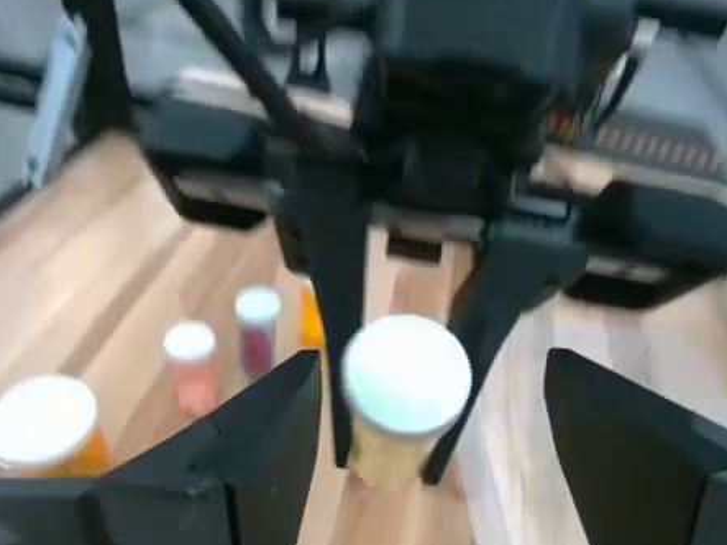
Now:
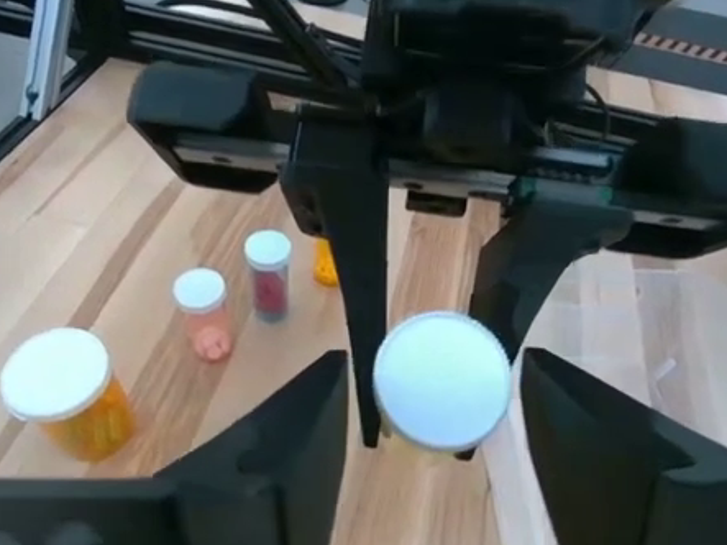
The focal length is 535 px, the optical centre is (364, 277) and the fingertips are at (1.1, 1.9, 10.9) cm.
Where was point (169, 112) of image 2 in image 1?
[177, 142]
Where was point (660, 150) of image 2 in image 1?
[611, 203]
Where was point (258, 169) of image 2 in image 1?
[252, 208]
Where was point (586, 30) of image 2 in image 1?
[540, 81]
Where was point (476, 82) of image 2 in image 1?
[452, 136]
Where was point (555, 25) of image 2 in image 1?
[514, 77]
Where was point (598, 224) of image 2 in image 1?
[556, 262]
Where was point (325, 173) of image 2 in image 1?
[314, 207]
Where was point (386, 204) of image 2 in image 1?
[365, 239]
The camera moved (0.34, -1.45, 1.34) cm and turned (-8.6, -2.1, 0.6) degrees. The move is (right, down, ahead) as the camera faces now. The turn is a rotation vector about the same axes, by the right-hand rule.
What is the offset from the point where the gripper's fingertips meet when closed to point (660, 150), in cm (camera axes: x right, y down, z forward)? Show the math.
Match in image 1: (611, 203)
Lens distortion: small
Without the rotation = (611, 203) rotated by (8.6, 2.1, -0.6) degrees = (643, 114)
Disparity in y = 114 - 150 = -36 px
Pixels from centre = 114 - 277 = -163 px
Depth = (focal length * move down - pixels from centre * move ahead) / disparity = (535 * (-1.45) - (-163) * 1.34) / (-36) = (-775.75 - (-218.42)) / (-36) = -557.33 / (-36) = 15.5 cm
Right of the camera = (x - centre x) * depth / focal length = (660 - 364) * 15.5 / 535 = 8.6 cm
Down from the camera = (y - centre y) * depth / focal length = (150 - 277) * 15.5 / 535 = -3.7 cm
From the fingertips = (right, down, depth) - fingertips = (8.6, -3.7, 15.5) - (1.1, 1.9, 10.9) = (7.5, -5.6, 4.6) cm
Would the fingertips close on that exact spot? no
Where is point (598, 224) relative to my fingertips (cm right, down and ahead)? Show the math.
Match in image 1: (556, 262)
Lens distortion: small
Without the rotation = (556, 262) rotated by (8.6, 2.1, -0.6) degrees = (581, 178)
Disparity in y = 178 - 224 = -46 px
Pixels from centre = 178 - 277 = -99 px
Depth = (focal length * move down - pixels from centre * move ahead) / disparity = (535 * (-1.45) - (-99) * 1.34) / (-46) = (-775.75 - (-132.66)) / (-46) = -643.09 / (-46) = 14.0 cm
Right of the camera = (x - centre x) * depth / focal length = (598 - 364) * 14.0 / 535 = 6.1 cm
Down from the camera = (y - centre y) * depth / focal length = (224 - 277) * 14.0 / 535 = -1.4 cm
From the fingertips = (right, down, depth) - fingertips = (6.1, -1.4, 14.0) - (1.1, 1.9, 10.9) = (5.0, -3.3, 3.1) cm
Would the fingertips close on that exact spot? no
